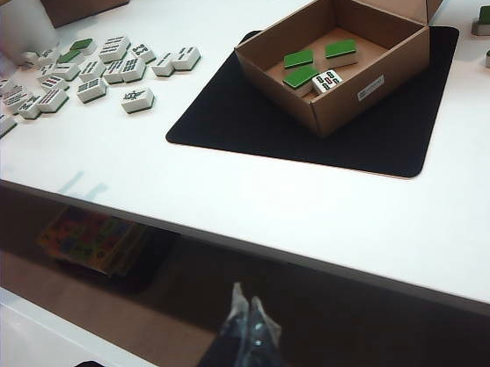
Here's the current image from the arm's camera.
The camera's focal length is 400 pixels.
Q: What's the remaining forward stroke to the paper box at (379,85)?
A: About 41.3 centimeters along the axis.
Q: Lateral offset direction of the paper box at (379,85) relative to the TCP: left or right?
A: right
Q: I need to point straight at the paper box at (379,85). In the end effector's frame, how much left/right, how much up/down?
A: Move the gripper 11.8 centimeters right and 10.6 centimeters down.
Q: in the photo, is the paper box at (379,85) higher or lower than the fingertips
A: In the photo, the paper box at (379,85) appears higher than the fingertips.
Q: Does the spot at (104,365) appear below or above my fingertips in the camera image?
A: In the camera image, the spot at (104,365) is below the fingertips.
